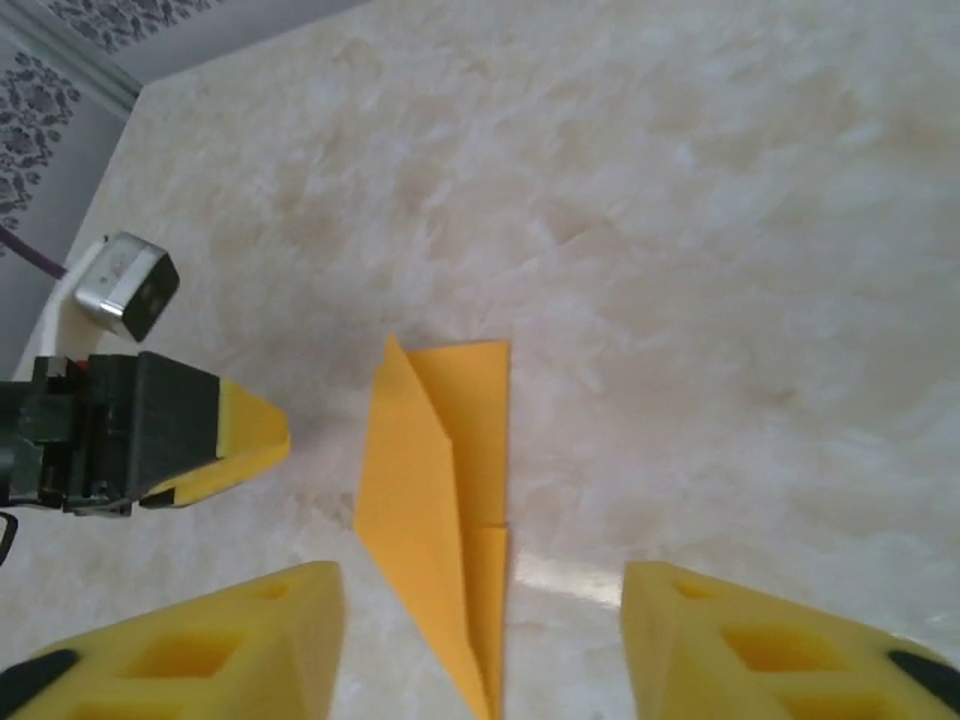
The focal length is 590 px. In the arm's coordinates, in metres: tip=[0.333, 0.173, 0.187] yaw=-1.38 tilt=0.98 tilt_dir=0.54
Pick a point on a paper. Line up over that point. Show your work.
Paper: at (428, 510)
Spot straight below the gripper: (683, 622)
Error right in the image ≈ -0.122 m
Error up in the image ≈ 0.056 m
Image right, in the arm's axes = (cos(yaw), sin(yaw)) = (cos(-1.38), sin(-1.38)) = (0.190, -0.982)
Image up, in the arm's axes = (-sin(yaw), cos(yaw)) = (0.982, 0.190)
Move = error right × image right + error up × image up = -0.122 × (0.190, -0.982) + 0.056 × (0.982, 0.190) = (0.032, 0.130) m
Goal = tip + move = (0.333, 0.173) + (0.032, 0.130) = (0.365, 0.303) m
Length of the move = √(0.032² + 0.130²) = 0.134 m
Lined up already (within 0.02 m)? 0.134 ≥ 0.02, so no
